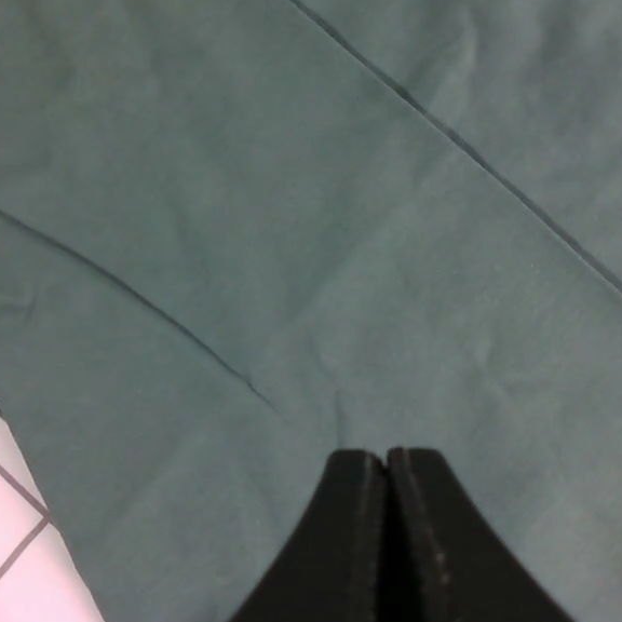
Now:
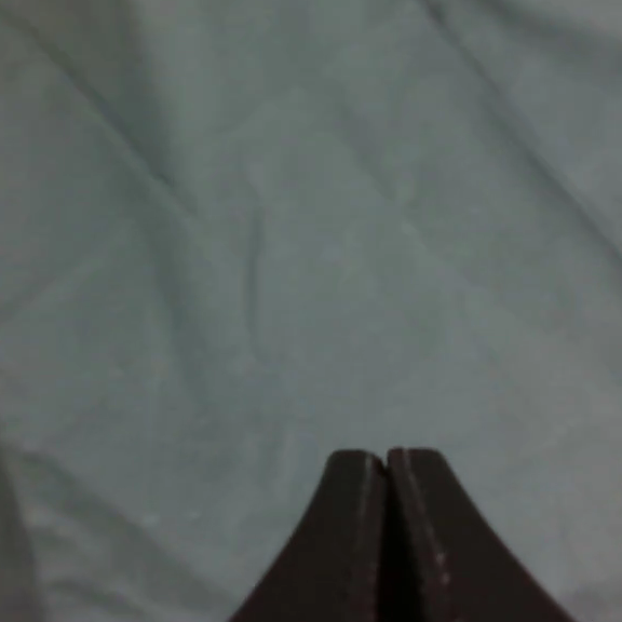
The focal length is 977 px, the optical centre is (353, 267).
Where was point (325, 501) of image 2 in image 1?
on the gripper
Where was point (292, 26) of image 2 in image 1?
out of view
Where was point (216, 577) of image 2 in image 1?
hidden
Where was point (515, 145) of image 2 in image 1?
out of view
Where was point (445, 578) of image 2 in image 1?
on the gripper
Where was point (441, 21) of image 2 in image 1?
out of view
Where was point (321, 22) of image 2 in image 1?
out of view
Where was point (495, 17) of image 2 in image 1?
out of view
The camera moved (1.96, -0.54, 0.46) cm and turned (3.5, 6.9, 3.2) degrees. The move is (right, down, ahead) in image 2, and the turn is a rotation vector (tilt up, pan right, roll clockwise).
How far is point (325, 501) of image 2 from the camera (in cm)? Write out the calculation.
In image 1: it moves with the camera, so can't triangulate
Depth ≈ 10.0 cm
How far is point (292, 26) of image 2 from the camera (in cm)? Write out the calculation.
In image 1: out of view, so can't triangulate
Depth ≈ 33.9 cm
